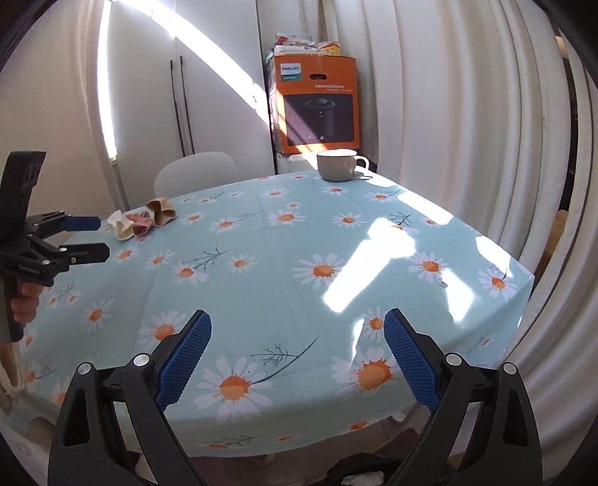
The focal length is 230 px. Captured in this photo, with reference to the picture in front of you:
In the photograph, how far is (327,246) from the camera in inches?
11.86

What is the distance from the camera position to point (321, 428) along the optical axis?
14.7cm

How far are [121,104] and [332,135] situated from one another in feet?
4.201

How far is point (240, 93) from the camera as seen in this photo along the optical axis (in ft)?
3.503

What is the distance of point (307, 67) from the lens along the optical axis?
0.848m

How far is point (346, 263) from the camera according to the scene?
26.6 cm

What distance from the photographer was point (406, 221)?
1.114 ft

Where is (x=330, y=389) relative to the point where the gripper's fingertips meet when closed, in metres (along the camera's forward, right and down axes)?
(0.012, 0.026, 0.063)

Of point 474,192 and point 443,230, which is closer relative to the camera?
point 443,230

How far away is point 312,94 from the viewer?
93.4 cm

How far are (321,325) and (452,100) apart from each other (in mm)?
826

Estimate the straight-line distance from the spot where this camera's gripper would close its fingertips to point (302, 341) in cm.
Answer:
6.6

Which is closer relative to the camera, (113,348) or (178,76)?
(113,348)

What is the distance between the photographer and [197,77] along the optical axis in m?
0.938

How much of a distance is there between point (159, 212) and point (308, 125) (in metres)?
0.879

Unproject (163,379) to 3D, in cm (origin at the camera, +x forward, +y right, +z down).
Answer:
(6.2, -4.5, 4.5)

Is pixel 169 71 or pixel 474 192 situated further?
pixel 169 71

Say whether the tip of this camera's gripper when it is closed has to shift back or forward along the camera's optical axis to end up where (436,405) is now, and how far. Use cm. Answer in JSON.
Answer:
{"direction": "back", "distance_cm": 7.7}

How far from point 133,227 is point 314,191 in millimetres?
388

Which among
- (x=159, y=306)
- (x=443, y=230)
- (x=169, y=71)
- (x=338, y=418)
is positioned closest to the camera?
(x=338, y=418)

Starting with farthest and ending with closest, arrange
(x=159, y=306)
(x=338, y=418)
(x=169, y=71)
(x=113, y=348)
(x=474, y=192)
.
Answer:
1. (x=169, y=71)
2. (x=474, y=192)
3. (x=159, y=306)
4. (x=113, y=348)
5. (x=338, y=418)

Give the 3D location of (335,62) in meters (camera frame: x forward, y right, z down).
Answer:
(0.853, 0.207, -0.937)

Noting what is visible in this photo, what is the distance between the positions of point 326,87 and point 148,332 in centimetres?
119.3

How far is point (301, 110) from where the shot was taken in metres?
0.973

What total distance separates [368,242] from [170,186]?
3.074ft

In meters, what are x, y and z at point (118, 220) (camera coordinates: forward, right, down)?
(0.375, -0.365, -0.063)

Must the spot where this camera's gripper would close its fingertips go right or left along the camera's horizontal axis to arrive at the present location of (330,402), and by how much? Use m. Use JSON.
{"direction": "right", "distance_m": 0.026}
